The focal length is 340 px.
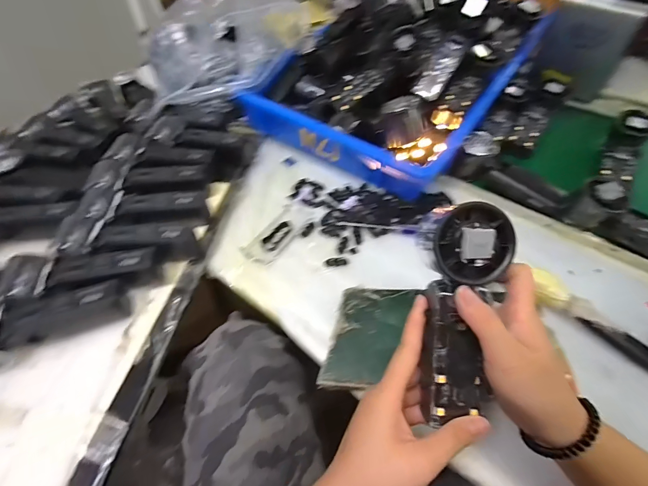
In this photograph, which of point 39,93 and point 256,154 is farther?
point 39,93

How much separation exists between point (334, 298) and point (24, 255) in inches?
14.00

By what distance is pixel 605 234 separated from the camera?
451 millimetres

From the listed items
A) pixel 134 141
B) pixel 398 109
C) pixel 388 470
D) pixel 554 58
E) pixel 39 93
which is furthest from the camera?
pixel 39 93

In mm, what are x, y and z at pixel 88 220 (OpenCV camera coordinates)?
(-302, -29, 436)

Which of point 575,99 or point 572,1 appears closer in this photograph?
point 572,1

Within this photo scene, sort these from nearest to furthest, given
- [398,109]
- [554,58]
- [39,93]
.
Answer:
[398,109], [554,58], [39,93]

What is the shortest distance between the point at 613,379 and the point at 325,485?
31.2 centimetres

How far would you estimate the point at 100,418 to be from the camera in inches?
13.03

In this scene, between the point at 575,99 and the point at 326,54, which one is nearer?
the point at 326,54

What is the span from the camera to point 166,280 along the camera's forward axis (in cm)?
42.3

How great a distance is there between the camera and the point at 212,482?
33.6 cm

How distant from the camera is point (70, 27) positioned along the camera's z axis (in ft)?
3.715

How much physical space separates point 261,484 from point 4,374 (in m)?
0.283

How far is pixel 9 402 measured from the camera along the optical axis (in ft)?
1.108

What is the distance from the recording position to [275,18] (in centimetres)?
57.8

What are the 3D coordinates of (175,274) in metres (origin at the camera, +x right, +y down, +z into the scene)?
(-0.186, 0.040, 0.427)

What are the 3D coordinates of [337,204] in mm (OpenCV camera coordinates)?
(20, -57, 501)

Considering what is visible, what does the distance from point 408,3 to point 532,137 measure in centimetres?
32.2

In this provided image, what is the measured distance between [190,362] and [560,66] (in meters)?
0.798

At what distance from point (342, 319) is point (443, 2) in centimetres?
55.0

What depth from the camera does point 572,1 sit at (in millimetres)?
570

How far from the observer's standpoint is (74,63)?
1.184m
